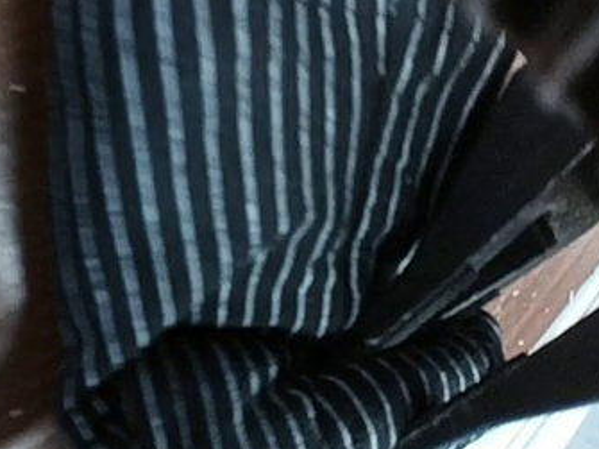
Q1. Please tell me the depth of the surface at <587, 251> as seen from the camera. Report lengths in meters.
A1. 0.298

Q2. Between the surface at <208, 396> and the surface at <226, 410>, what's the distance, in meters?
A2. 0.004

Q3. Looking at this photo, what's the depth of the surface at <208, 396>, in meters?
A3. 0.102

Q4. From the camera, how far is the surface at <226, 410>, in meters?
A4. 0.102

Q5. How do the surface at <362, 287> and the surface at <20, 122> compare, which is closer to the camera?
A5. surface at <20, 122>

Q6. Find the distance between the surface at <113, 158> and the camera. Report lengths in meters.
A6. 0.088

